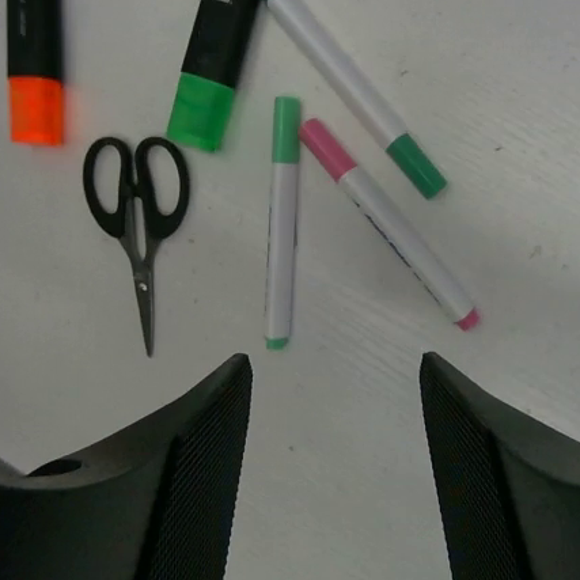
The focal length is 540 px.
Should the camera swing right or left to carry the scissors away from the centre of the view? Right
Imagine wiping the image blank with a sideways stroke beginning at the right border. Does the scissors vanish ahead of the centre point? No
